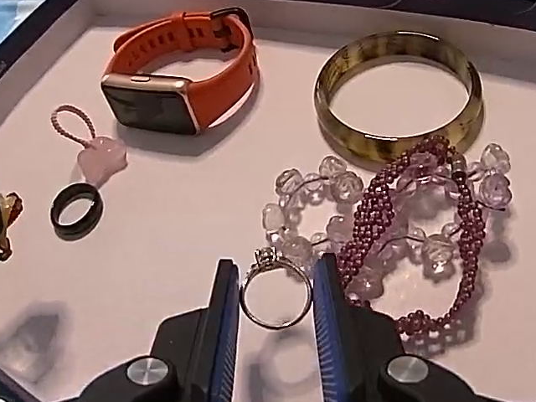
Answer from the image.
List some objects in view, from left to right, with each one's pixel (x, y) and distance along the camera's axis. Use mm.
- black ring: [79, 229], 181 mm
- pink stone charm: [101, 157], 198 mm
- orange smartwatch: [172, 105], 189 mm
- dark red beaded bracelet: [374, 213], 146 mm
- clear crystal bead bracelet: [487, 182], 136 mm

